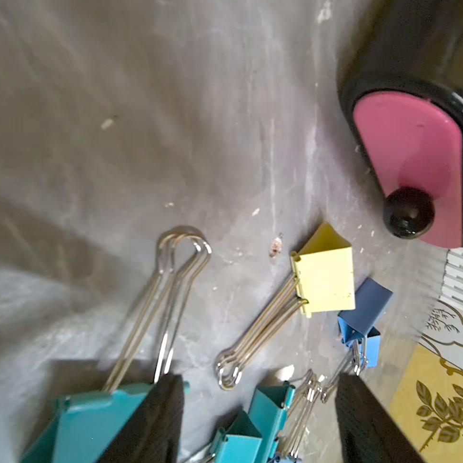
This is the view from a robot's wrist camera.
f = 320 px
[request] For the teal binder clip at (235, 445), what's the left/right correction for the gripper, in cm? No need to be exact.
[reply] Left by 1 cm
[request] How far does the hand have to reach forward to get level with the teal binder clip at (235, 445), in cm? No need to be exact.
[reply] 4 cm
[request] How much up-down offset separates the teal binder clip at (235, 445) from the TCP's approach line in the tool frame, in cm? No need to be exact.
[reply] Down by 10 cm
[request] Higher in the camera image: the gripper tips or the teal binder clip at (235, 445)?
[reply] The gripper tips
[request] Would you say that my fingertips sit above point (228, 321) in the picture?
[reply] No
